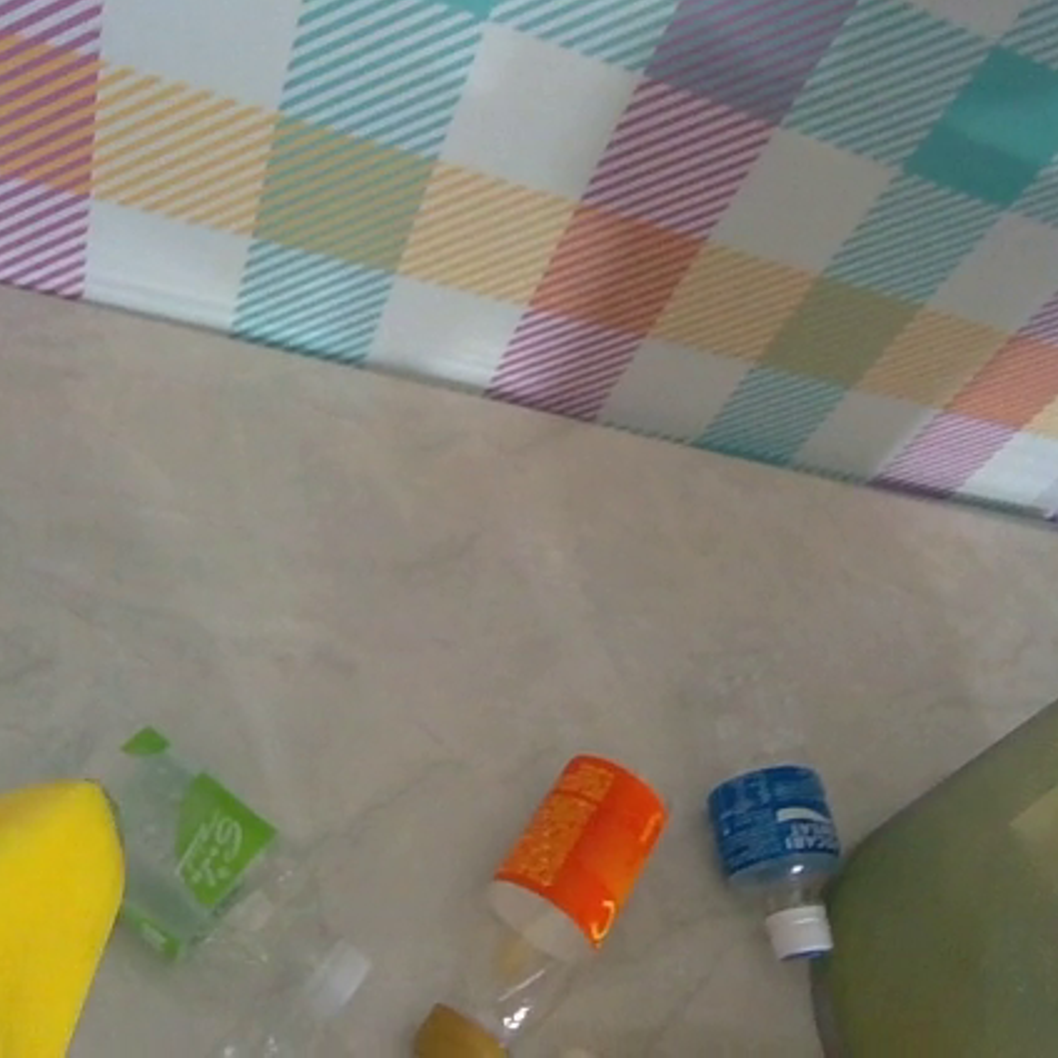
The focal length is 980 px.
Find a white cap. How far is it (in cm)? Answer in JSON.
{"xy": [799, 931], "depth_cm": 49.1}
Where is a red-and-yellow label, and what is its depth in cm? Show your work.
Position in the image: (590, 839)
Edges: (553, 901), (633, 775)
Size in the image = √((633 − 553)² + (901 − 775)²) = 149 px
True size ≈ 7.1 cm
Distance from the camera = focal length × true size ÷ size in the image = 980 × 7.1 ÷ 149 = 46.7 cm
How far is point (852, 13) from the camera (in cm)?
51.1
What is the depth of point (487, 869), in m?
0.488
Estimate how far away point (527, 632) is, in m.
0.585
